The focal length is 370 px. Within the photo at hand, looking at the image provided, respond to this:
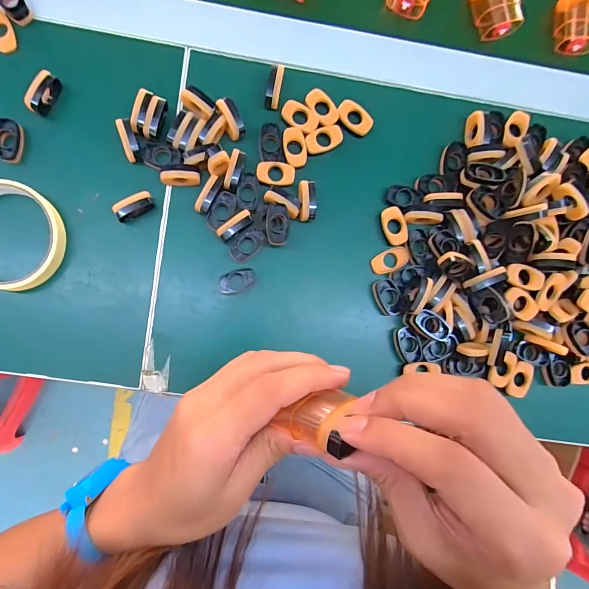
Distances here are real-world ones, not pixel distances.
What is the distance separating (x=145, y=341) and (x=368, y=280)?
0.20 meters

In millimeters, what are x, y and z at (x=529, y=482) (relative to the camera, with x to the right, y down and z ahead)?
(82, 67, 137)

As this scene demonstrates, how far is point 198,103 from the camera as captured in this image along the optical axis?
1.044ft

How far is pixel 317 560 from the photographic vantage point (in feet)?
0.65

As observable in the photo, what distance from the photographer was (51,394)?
3.062 feet

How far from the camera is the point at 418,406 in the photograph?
0.14m

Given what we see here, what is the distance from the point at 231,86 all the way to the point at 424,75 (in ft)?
0.58

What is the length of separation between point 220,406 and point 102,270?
0.665ft

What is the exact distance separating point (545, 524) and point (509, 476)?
0.02 m

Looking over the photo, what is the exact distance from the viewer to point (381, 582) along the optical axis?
0.620ft

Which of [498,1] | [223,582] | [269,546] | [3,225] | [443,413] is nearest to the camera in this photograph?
[443,413]

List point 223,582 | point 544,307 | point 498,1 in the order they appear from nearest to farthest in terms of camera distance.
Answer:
point 223,582
point 544,307
point 498,1

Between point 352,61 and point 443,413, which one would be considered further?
point 352,61

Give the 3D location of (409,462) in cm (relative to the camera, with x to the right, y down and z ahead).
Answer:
(4.0, 6.1, 13.4)

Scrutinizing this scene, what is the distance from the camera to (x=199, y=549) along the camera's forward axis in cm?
18.5

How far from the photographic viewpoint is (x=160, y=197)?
0.32 meters

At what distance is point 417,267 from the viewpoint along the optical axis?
0.35 m

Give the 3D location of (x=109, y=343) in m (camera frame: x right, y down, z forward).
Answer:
(-0.159, 0.042, 0.298)

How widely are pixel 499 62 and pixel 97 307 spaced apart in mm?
433

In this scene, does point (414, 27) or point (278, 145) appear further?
point (414, 27)

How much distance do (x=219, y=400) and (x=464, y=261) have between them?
0.26 meters

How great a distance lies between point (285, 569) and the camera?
189 mm
